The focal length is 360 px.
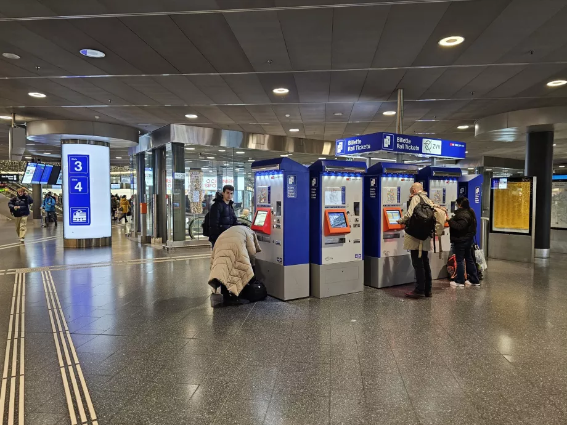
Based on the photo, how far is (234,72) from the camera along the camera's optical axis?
6211 millimetres

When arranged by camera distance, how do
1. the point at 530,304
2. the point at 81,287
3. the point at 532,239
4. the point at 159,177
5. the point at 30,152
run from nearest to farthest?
the point at 530,304, the point at 81,287, the point at 532,239, the point at 159,177, the point at 30,152

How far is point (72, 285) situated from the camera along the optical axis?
6340mm

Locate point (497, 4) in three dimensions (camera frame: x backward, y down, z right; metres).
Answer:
(-3.98, -2.31, 2.37)

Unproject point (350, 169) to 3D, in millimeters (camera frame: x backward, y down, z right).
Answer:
(-5719, -691, 1074)

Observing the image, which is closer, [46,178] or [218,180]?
[218,180]

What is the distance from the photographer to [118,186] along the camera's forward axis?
3312cm

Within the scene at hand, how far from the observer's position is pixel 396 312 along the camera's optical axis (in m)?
4.84

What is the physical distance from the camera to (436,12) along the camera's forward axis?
4.14m

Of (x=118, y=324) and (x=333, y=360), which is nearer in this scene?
(x=333, y=360)

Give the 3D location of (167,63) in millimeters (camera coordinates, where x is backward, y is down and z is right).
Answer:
(-5746, -2389, -1847)

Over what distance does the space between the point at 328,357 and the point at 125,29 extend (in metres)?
4.60

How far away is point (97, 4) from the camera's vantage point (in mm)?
3957

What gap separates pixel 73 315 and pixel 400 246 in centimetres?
515

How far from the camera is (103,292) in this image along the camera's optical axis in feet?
19.4

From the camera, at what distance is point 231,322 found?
4.46m

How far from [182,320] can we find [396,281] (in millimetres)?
3700

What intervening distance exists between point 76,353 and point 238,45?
14.1 feet

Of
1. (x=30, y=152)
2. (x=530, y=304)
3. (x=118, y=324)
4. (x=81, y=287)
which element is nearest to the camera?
(x=118, y=324)

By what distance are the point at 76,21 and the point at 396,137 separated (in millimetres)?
5628

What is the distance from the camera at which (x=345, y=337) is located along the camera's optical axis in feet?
13.1

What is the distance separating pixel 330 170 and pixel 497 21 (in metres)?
2.78

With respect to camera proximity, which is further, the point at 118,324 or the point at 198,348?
the point at 118,324
